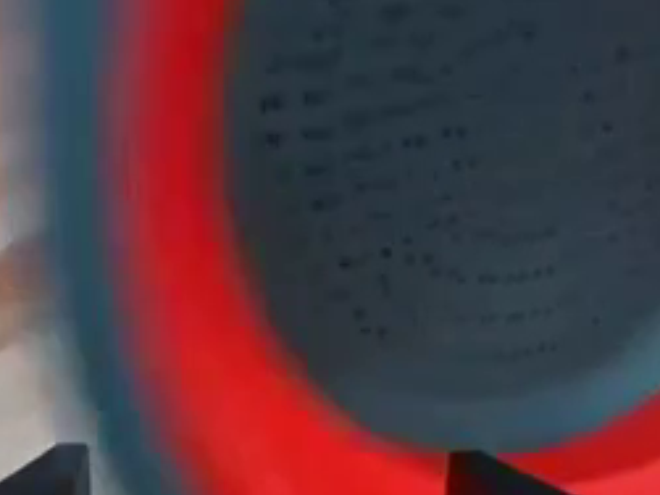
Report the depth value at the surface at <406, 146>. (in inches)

Somewhere near 6.9in.

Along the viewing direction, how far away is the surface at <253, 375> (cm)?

Approximately 17.2cm.

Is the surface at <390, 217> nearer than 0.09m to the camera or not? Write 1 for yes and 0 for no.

0

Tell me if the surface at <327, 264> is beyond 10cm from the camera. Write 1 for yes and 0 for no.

1

